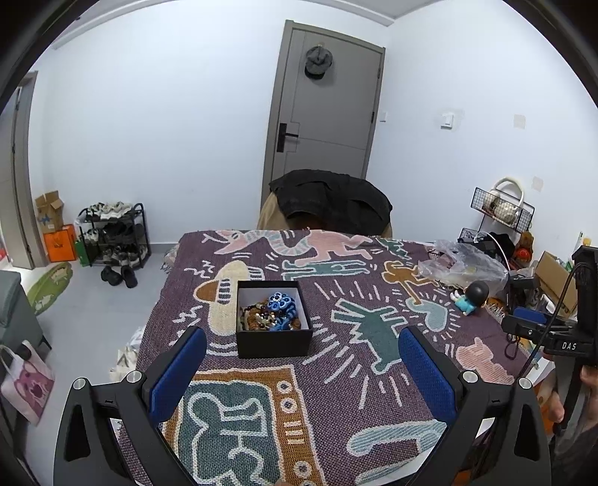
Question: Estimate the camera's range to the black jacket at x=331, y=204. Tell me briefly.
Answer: I'd say 33.5 inches.

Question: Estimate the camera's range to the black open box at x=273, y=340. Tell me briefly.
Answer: I'd say 11.6 inches.

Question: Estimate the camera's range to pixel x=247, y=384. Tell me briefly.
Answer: I'd say 10.4 inches.

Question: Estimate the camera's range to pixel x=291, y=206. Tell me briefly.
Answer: I'd say 30.6 inches.

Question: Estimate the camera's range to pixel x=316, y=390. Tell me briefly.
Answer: I'd say 10.8 inches.

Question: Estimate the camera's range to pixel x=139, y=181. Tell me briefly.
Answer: I'd say 57.1 inches.

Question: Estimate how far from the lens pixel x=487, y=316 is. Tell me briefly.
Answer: Depth: 17.2 inches.

